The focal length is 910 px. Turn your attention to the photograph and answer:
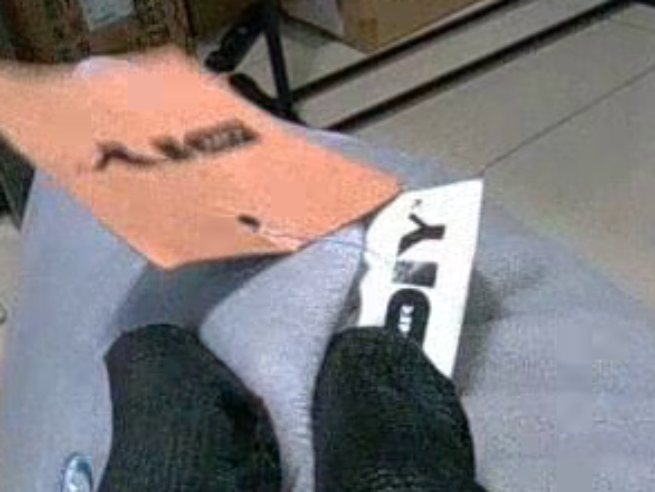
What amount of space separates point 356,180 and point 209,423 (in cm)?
5.9

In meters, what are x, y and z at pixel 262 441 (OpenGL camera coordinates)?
(-0.006, -0.017, -0.076)

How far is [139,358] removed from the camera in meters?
0.087

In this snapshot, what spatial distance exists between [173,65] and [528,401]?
7.1 centimetres

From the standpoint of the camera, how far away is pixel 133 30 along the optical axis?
153.4 centimetres

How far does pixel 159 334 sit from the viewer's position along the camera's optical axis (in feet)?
0.305

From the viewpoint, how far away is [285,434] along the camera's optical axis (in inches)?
3.32

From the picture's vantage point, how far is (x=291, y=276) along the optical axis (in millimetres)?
111

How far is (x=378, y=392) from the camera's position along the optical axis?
7.9cm

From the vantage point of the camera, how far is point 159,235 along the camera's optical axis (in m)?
0.098

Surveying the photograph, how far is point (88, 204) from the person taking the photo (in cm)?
10.0

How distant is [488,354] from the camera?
13.5 cm

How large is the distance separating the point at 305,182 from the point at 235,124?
1.4 cm

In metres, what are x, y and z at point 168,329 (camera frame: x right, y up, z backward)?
(-0.017, -0.009, -0.095)

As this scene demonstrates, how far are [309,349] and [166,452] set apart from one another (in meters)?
0.029

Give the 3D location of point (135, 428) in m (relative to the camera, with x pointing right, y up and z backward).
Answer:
(-0.016, -0.015, -0.074)
